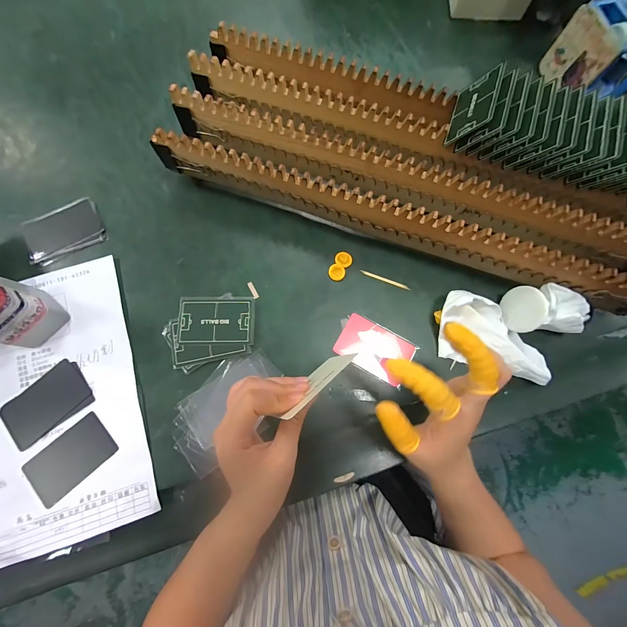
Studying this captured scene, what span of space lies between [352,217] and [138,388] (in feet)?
1.021

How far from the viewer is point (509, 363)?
324 mm

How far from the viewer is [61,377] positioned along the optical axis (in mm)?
315

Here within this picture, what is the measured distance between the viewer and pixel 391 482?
0.404 metres

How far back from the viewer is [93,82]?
412mm

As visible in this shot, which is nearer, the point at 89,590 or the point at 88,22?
the point at 88,22

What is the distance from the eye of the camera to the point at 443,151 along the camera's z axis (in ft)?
1.088

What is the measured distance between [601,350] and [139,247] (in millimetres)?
592

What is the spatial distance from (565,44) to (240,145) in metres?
0.473

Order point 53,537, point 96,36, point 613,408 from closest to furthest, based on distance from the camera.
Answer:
1. point 53,537
2. point 96,36
3. point 613,408

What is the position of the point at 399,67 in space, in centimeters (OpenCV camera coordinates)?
(13.2, -37.6, 42.9)

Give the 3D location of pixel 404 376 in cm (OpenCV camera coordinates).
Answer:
(6.8, 4.7, 20.9)

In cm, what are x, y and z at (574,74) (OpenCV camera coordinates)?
(36.4, -33.2, 39.0)

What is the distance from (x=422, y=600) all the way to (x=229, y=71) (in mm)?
554

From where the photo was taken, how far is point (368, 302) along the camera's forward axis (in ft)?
1.142

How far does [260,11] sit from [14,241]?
1.680 feet

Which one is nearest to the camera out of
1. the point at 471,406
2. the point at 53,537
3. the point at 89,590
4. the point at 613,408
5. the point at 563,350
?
the point at 471,406

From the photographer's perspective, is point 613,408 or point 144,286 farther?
point 613,408

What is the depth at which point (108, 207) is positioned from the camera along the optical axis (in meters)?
0.369

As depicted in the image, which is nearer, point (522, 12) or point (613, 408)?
point (522, 12)

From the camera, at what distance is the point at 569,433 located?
3.404 feet

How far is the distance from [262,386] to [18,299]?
0.262 meters

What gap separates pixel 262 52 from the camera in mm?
348
